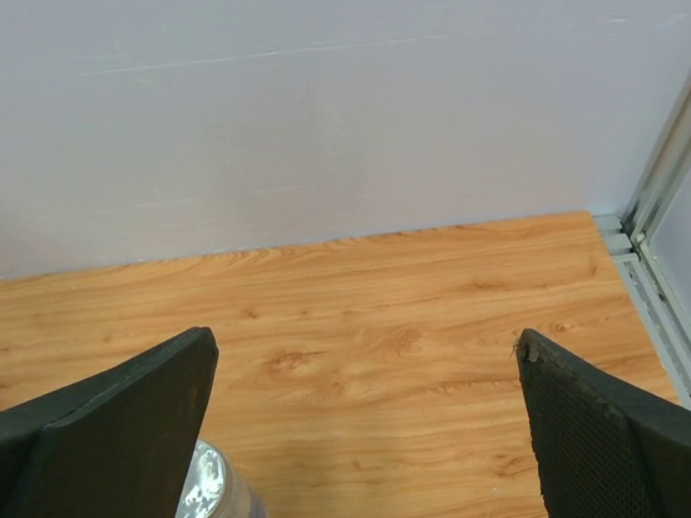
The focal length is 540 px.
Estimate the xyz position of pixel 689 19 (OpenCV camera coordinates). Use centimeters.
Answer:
(29.6, -20.7, 44.6)

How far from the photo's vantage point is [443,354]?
52.4 cm

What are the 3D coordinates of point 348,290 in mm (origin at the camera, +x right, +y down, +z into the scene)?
(4, 34, 582)

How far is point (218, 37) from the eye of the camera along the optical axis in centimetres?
43.5

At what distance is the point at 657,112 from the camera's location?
521 mm

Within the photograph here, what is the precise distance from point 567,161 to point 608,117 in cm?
6.1

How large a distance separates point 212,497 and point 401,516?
188 mm

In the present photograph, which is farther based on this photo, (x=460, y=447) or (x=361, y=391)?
(x=361, y=391)

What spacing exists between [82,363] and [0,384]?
7.9 centimetres

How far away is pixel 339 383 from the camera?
1.692ft

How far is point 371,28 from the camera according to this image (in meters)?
0.436

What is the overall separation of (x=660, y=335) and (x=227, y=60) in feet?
1.652

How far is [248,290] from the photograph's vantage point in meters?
0.593

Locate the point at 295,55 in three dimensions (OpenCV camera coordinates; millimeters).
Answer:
(-41, -168, 451)

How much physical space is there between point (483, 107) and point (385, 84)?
0.098 meters

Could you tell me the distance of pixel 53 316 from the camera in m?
0.596

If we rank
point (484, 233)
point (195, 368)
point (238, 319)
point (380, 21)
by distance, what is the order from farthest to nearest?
point (484, 233) > point (238, 319) > point (380, 21) > point (195, 368)

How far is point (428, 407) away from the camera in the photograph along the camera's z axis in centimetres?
49.3

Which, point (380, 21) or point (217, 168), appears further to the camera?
point (217, 168)

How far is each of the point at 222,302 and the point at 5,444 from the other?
1.705ft

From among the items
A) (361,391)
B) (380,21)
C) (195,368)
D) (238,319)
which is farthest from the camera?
(238,319)

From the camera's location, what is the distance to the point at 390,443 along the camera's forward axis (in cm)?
47.5

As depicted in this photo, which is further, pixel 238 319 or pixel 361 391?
pixel 238 319
